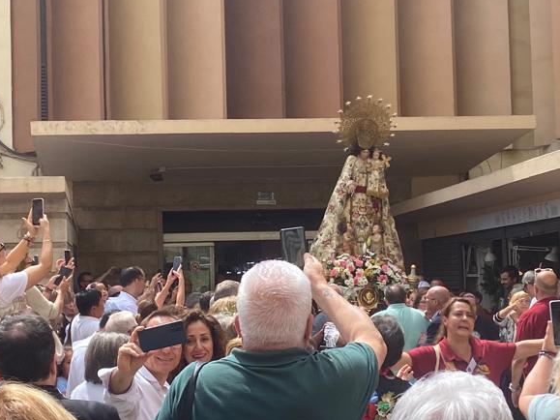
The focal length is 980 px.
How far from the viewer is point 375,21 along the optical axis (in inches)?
821

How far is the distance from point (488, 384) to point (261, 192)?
19360 millimetres

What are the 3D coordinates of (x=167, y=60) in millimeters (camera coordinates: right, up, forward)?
(-2278, 3039, 20158)

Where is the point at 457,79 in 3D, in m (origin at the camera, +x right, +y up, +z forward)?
(3.86, 2.82, 21.27)

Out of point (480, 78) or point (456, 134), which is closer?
point (456, 134)

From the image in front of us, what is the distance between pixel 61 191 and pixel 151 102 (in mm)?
4213

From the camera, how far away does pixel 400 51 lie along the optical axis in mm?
21112

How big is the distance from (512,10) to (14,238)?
37.9 ft

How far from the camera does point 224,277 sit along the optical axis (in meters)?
21.3

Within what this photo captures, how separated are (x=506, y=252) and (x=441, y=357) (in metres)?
12.3

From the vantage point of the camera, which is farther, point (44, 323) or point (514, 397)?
point (514, 397)

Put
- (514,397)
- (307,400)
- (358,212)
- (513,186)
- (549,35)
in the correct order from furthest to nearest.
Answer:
(549,35) → (513,186) → (358,212) → (514,397) → (307,400)

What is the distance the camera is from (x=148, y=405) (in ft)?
14.6

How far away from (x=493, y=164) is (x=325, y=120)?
660cm

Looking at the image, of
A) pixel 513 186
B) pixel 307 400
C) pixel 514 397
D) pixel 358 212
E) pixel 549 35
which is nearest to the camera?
pixel 307 400

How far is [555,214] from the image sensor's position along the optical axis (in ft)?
53.6

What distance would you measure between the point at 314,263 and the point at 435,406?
1.24 m

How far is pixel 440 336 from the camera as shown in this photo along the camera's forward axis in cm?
893

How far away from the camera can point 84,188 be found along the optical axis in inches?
858

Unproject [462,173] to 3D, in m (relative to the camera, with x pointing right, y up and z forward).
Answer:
(4.18, 0.83, 22.39)

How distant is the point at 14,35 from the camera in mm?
19524

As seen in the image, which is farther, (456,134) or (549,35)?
(549,35)

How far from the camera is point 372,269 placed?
11.7m
